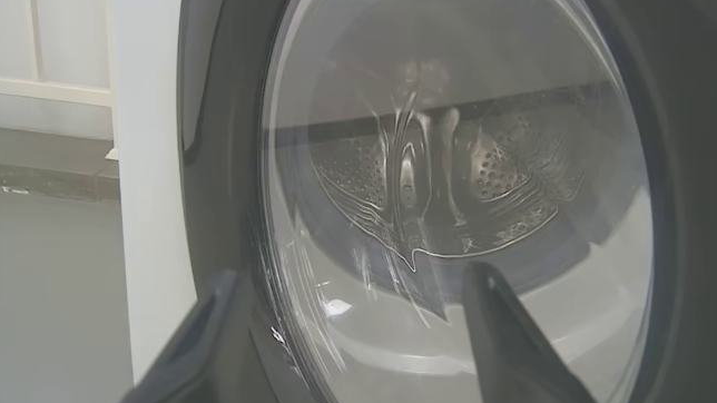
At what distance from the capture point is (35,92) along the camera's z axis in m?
1.289

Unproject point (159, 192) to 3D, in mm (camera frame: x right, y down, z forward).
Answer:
(-168, -7, 468)

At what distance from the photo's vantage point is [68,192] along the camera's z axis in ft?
4.250

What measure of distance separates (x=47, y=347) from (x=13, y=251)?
12.56 inches

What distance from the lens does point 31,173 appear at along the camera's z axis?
4.209 feet

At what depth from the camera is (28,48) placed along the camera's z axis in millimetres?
1258

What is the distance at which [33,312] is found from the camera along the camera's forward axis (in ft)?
2.958

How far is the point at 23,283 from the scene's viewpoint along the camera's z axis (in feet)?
3.169

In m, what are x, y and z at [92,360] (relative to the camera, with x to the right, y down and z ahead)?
(-0.388, 0.232, 0.812)

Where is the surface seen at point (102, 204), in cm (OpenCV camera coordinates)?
(-57.8, 0.8, 125.0)

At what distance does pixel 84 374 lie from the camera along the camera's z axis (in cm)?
78.5

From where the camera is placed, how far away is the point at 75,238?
1111 mm

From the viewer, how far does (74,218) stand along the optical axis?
3.890 feet
